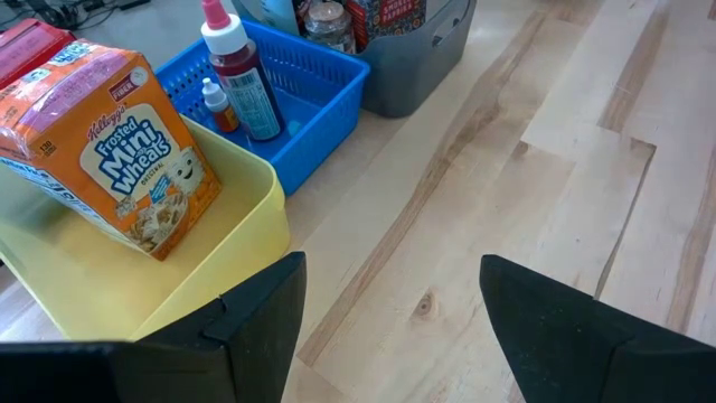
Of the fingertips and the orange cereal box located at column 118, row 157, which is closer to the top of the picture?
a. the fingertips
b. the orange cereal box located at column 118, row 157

b. the orange cereal box located at column 118, row 157

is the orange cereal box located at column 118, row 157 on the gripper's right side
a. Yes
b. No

b. No

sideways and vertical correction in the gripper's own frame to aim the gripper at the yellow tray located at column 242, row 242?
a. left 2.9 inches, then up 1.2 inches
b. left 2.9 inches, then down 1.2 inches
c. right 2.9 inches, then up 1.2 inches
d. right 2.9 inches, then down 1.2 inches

b. left 2.9 inches, then down 1.2 inches

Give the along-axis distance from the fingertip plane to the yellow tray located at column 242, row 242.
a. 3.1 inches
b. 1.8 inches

a. 3.1 inches

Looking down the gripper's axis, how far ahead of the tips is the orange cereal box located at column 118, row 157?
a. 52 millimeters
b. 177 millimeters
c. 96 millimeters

c. 96 millimeters

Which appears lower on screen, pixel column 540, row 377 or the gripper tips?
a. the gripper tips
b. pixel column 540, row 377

b. pixel column 540, row 377

